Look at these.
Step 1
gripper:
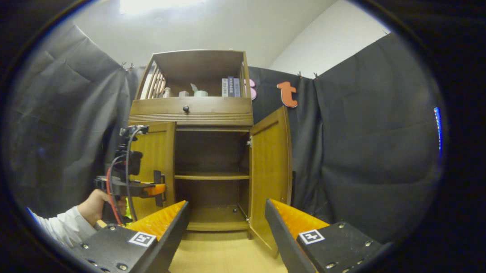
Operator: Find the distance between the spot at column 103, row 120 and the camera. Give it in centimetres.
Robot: 54.9
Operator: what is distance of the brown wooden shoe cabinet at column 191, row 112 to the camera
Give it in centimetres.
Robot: 56.5
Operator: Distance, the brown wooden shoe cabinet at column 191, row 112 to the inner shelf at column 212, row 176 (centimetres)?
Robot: 31.6
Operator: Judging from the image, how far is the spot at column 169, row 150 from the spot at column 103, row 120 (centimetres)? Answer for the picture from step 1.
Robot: 66.6
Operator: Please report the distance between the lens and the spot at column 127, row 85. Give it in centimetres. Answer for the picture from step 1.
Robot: 81.3
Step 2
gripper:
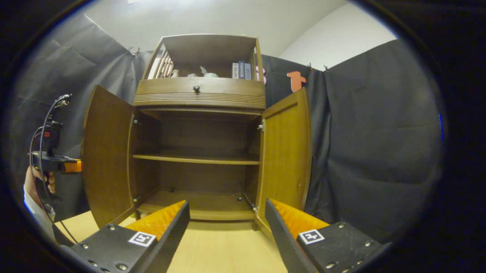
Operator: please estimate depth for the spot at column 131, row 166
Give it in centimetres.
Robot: 44.3
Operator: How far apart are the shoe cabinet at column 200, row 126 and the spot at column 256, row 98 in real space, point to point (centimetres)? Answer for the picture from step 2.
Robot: 43.1
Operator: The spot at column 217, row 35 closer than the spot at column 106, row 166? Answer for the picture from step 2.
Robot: No
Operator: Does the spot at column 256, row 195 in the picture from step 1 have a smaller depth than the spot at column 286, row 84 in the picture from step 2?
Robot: Yes
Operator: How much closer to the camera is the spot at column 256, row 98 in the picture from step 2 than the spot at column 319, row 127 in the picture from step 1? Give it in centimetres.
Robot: 62.4
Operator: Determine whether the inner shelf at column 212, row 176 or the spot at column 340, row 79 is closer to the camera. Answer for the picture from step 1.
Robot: inner shelf at column 212, row 176
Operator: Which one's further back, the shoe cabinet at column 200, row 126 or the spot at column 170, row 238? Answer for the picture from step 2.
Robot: shoe cabinet at column 200, row 126
